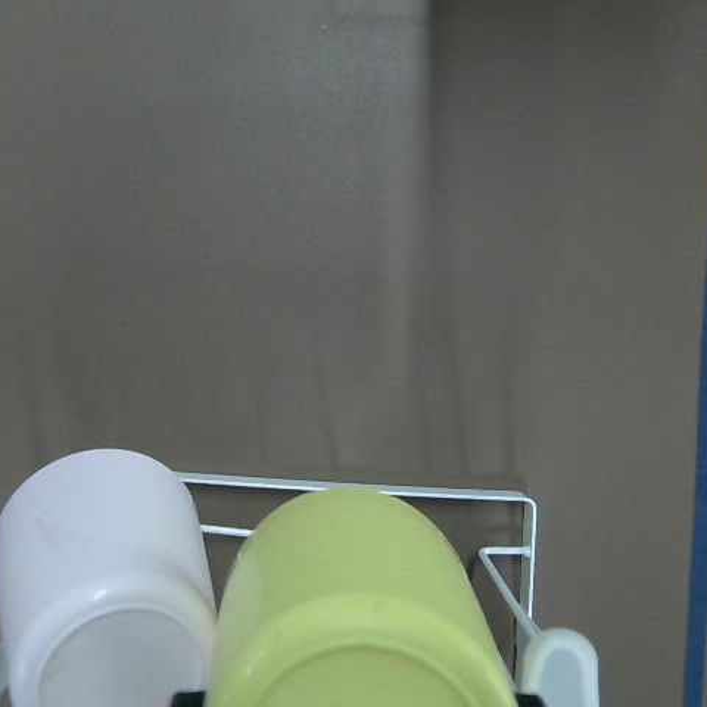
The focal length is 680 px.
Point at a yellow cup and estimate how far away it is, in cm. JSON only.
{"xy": [351, 610], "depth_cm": 13.0}
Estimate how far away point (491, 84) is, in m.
0.334
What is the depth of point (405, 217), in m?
0.337
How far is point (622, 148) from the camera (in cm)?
33.4
